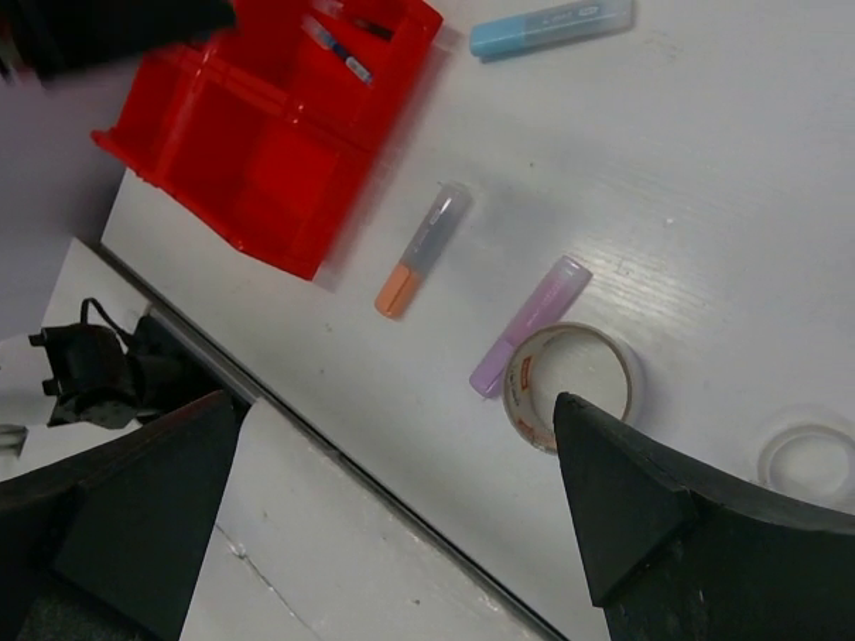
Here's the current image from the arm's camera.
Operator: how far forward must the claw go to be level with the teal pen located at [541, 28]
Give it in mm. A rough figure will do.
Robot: Roughly 349 millimeters ahead of the tips.
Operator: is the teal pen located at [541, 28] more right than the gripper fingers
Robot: Yes
